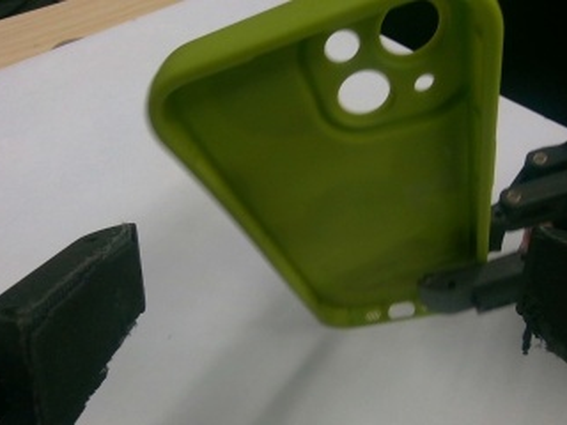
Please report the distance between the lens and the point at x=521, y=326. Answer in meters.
0.240

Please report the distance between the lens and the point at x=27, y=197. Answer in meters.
0.237

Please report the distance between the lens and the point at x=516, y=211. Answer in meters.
0.149

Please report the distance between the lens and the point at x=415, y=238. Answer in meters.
0.149

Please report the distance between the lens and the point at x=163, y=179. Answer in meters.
0.261

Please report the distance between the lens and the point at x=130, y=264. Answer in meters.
0.085

